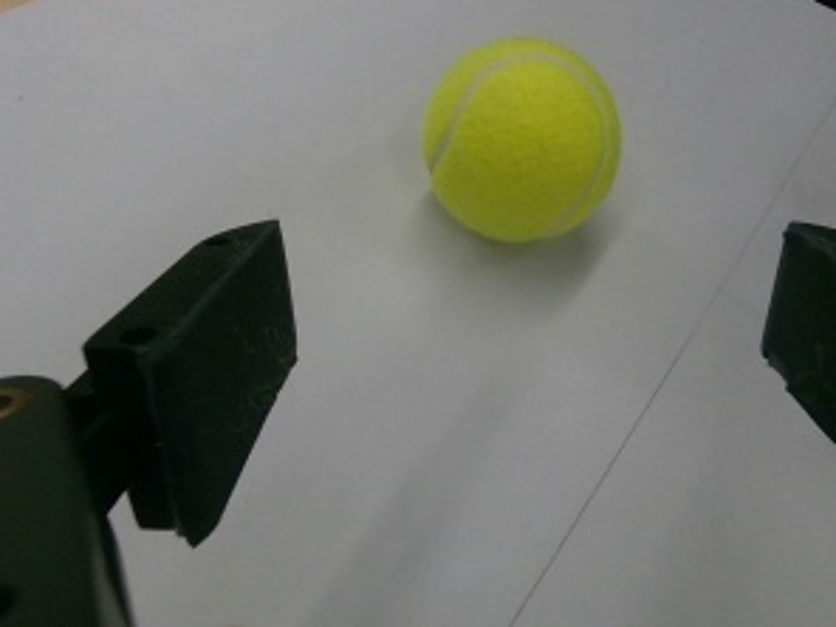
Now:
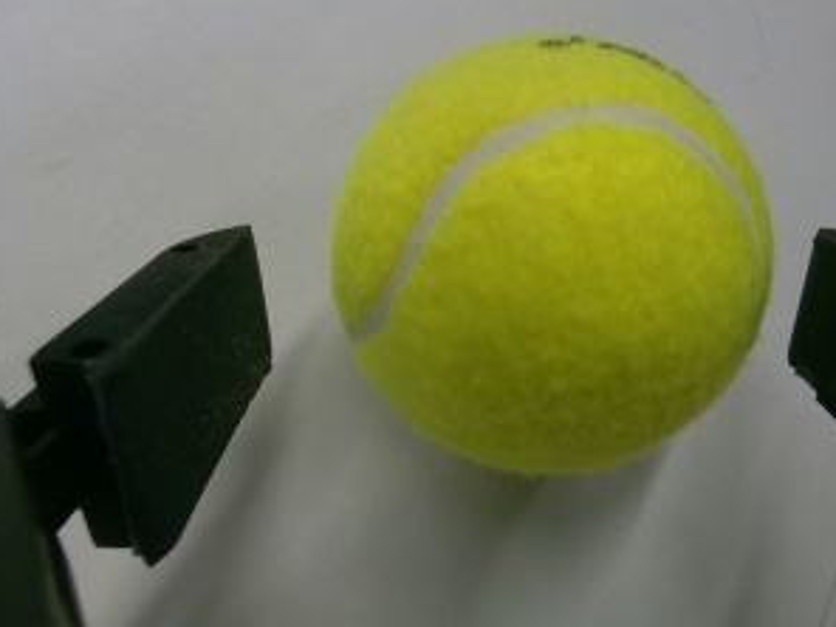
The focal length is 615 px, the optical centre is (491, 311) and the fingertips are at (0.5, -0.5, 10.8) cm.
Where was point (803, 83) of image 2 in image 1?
[692, 99]
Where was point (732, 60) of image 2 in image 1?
[646, 88]
